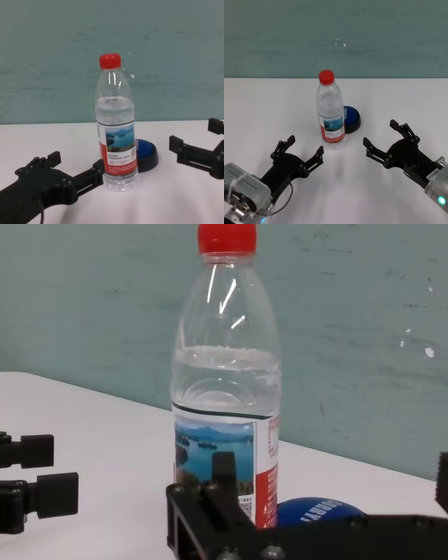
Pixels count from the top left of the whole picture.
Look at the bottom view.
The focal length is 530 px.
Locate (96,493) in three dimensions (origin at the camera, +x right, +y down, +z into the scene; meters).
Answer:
(-0.115, 0.092, 0.481)

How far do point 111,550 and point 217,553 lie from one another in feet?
0.991

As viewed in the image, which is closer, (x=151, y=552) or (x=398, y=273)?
(x=151, y=552)

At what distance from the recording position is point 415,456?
542mm

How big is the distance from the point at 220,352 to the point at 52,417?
488 millimetres

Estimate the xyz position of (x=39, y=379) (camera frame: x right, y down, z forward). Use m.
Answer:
(-0.319, -0.022, 0.919)

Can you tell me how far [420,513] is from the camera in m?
0.465

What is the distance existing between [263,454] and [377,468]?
30.4 centimetres

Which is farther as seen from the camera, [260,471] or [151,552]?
[151,552]

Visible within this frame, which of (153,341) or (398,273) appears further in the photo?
(153,341)

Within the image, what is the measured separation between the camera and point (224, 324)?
0.928 feet

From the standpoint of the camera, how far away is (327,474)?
1.782ft

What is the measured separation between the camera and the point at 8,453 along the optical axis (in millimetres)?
306

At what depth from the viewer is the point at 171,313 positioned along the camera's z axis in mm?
719

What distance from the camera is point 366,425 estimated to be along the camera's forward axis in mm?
568

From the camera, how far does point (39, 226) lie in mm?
871

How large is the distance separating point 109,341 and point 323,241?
390mm
